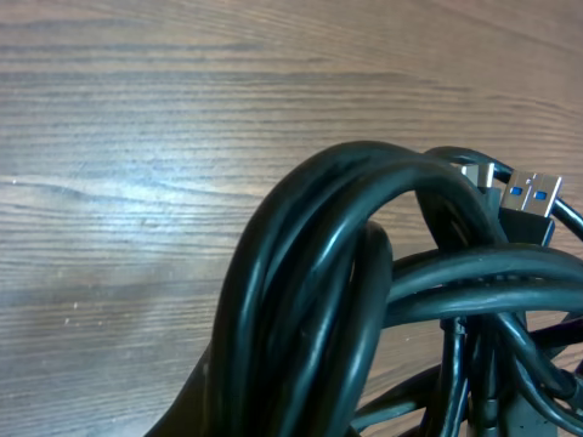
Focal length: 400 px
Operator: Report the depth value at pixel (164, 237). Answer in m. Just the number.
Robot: 0.278
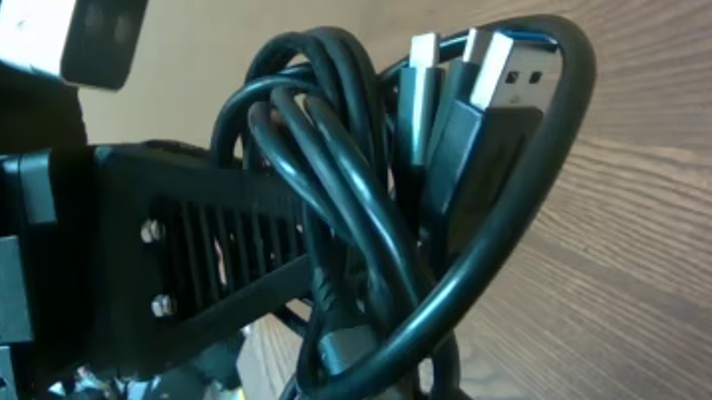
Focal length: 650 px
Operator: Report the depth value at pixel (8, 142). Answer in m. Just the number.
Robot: 0.176
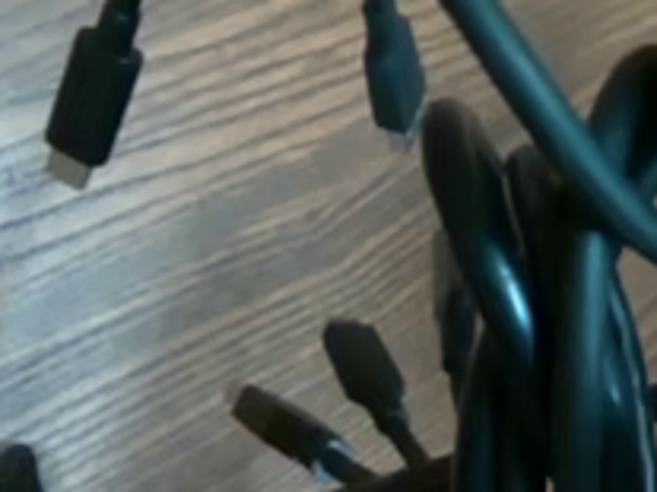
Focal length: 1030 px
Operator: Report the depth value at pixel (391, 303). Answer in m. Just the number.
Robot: 0.353
